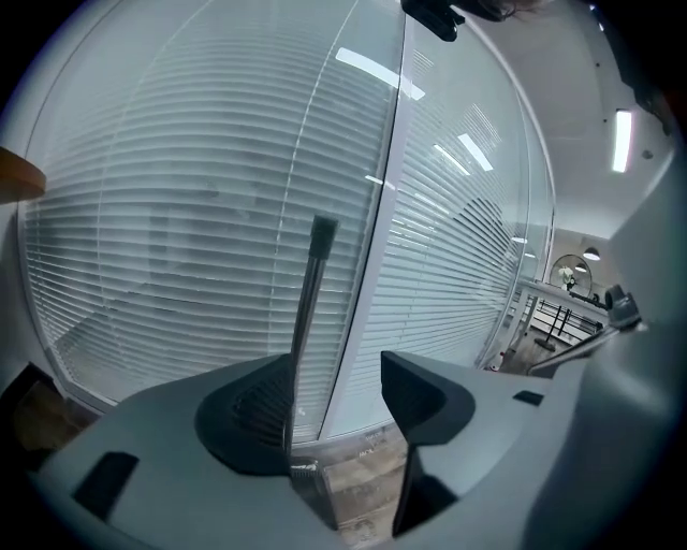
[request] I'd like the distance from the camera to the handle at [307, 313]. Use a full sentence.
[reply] The handle at [307, 313] appears at a camera distance of 6.4 inches.
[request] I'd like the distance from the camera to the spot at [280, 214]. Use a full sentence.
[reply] The spot at [280, 214] appears at a camera distance of 9.0 inches.
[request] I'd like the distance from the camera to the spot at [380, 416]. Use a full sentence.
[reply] The spot at [380, 416] appears at a camera distance of 19.5 inches.
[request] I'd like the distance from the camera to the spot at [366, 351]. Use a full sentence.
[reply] The spot at [366, 351] appears at a camera distance of 14.4 inches.
